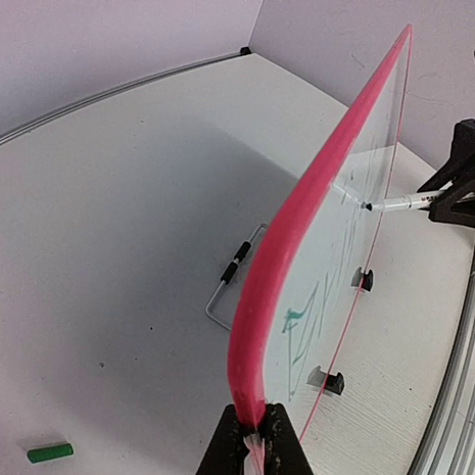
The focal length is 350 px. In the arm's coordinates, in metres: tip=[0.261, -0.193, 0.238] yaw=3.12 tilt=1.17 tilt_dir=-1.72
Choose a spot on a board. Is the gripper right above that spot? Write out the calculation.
Board: pixel (287, 235)
Going straight down, the gripper lands at: (259, 414)
Offset right in the picture ≈ -0.010 m (measured in the arm's xy plane; from this camera angle, the point appears right of the landing spot)
Offset up in the picture ≈ 0.020 m
Picture right, in the arm's axes = (cos(yaw), sin(yaw)) = (cos(3.12), sin(3.12)) = (-1.000, 0.022)
Picture up, in the arm's axes = (-sin(yaw), cos(yaw)) = (-0.022, -1.000)
Move = offset right × picture right + offset up × picture up = -0.010 × (-1.000, 0.022) + 0.020 × (-0.022, -1.000) = (0.010, -0.020) m
Target = tip + move = (0.261, -0.193) + (0.010, -0.020) = (0.271, -0.213) m
Distance to move = √(0.010² + (-0.020)²) = 0.022 m
Lined up (within 0.02 m)? 0.022 ≥ 0.02, so no
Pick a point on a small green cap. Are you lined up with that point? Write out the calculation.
Small green cap: pixel (48, 452)
Going straight down, the gripper lands at: (259, 414)
Offset right in the picture ≈ -0.125 m
Offset up in the picture ≈ -0.016 m
Picture right, in the arm's axes = (cos(yaw), sin(yaw)) = (cos(3.12), sin(3.12)) = (-1.000, 0.022)
Picture up, in the arm's axes = (-sin(yaw), cos(yaw)) = (-0.022, -1.000)
Move = offset right × picture right + offset up × picture up = -0.125 × (-1.000, 0.022) + (-0.016) × (-0.022, -1.000) = (0.125, 0.013) m
Target = tip + move = (0.261, -0.193) + (0.125, 0.013) = (0.386, -0.180) m
Distance to move = √(0.125² + 0.013²) = 0.126 m
Lined up (within 0.02 m)? 0.126 ≥ 0.02, so no
